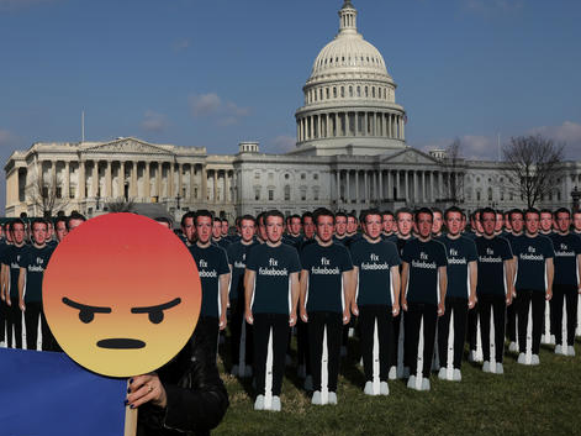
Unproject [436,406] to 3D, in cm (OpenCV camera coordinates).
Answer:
(211, 273, 855)

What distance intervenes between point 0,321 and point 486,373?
9682mm

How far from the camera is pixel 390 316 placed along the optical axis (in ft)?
30.0

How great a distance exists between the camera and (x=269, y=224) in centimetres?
839

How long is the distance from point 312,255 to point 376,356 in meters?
1.90

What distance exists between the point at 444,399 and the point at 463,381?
123 centimetres

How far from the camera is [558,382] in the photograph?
9.82 m

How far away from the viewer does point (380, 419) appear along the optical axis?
8050mm

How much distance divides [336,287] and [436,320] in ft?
6.52

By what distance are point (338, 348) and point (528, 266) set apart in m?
4.72

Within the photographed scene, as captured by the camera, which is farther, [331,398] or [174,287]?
[331,398]

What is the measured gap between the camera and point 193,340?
2878mm

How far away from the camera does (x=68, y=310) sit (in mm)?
1915

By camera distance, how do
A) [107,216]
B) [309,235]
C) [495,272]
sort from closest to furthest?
[107,216] < [495,272] < [309,235]

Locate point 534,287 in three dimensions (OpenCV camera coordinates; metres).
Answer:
(4.61, 1.30, 11.14)

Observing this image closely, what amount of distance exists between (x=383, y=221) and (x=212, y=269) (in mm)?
5115

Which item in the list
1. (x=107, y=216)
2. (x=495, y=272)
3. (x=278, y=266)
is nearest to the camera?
(x=107, y=216)

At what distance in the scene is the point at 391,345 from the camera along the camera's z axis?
9.77 meters

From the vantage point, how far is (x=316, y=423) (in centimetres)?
794

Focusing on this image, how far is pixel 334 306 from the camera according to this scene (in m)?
8.65

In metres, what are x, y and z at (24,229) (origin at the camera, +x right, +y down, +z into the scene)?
(-4.87, 0.20, 10.90)

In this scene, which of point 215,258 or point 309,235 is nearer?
point 215,258

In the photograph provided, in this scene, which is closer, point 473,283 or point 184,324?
point 184,324
